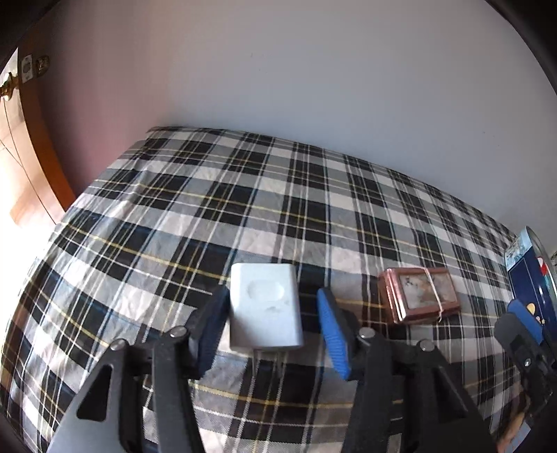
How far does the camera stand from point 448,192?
0.881 feet

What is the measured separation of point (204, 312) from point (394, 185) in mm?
264

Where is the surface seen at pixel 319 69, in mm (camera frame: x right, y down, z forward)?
(57, -204, 194)

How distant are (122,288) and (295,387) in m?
0.126

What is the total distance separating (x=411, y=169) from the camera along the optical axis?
26.3 centimetres

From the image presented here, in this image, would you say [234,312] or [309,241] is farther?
[309,241]

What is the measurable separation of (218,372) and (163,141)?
27.4cm

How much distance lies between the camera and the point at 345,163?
25.2 cm

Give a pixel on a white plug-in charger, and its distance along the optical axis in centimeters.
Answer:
[264, 309], 10.2 centimeters

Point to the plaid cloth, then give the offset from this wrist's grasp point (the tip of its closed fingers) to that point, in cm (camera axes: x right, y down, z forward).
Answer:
[243, 215], offset (-2.3, -5.3, 4.0)

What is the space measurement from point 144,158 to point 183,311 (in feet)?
0.652

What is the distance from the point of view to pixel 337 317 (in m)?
0.087

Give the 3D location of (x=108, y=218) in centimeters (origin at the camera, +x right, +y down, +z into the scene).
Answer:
(-14.8, -1.8, 15.1)

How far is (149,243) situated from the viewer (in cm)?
14.2

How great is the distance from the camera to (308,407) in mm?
88

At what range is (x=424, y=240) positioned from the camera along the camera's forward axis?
0.183 m

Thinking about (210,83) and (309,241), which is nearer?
(309,241)

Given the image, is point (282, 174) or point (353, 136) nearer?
point (282, 174)

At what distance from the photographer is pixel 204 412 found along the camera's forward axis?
80 mm
